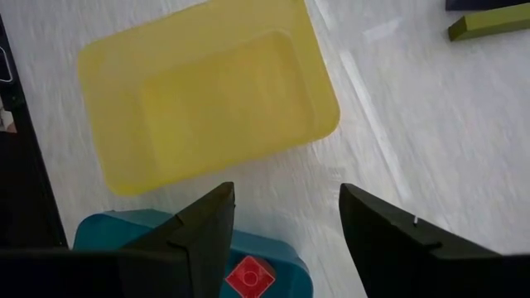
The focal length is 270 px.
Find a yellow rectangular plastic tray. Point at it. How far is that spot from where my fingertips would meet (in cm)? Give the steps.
Where the fingertips would meet: at (291, 196), depth ≈ 10.9 cm
Yellow rectangular plastic tray: at (207, 86), depth ≈ 27.3 cm
Forward = object depth − fingertip depth = 27.3 − 10.9 = 16.4 cm
Right of the fingertips ≈ -6.9 cm
Down from the fingertips ≈ -8.3 cm
Distance = √(forward² + right² + down²) = √(16.4² + (-6.9)² + (-8.3)²) = 19.6 cm
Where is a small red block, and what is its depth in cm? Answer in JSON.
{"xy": [251, 278], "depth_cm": 22.8}
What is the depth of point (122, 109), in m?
0.281
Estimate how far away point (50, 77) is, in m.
0.295
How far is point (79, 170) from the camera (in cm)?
28.9
